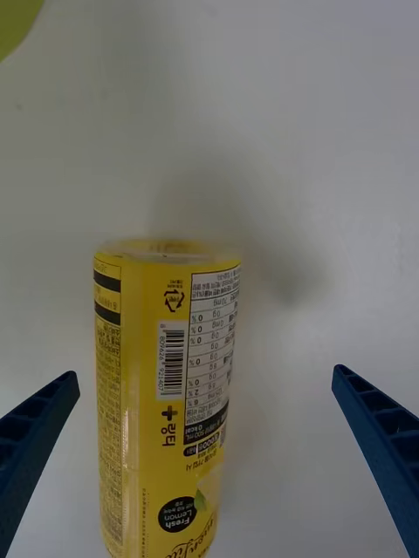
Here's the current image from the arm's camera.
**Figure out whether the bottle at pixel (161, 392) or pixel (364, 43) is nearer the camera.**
bottle at pixel (161, 392)

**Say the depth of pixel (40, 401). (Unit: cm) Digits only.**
11.5

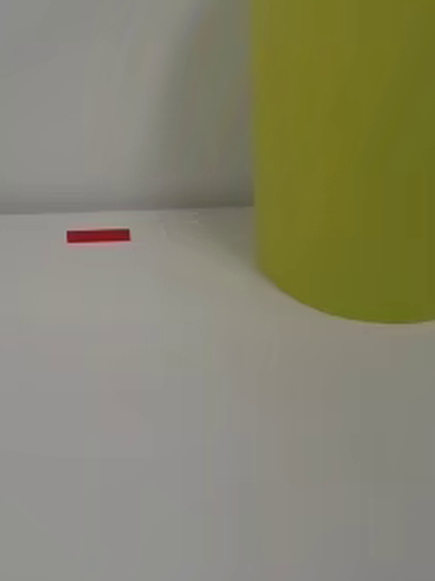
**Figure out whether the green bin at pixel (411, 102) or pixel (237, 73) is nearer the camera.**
green bin at pixel (411, 102)

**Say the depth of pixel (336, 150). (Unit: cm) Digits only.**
44.2

